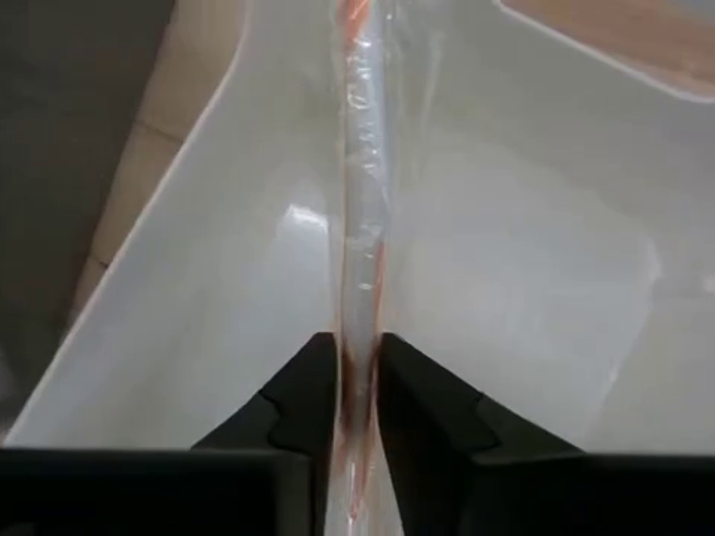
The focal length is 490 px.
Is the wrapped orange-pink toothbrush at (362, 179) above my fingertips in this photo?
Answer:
yes
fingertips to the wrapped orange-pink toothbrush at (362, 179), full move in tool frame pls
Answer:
right 0.5 centimetres, then up 2.9 centimetres, then forward 5.5 centimetres
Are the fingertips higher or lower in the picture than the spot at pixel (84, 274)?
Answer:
lower
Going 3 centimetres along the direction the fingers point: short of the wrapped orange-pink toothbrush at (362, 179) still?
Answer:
yes
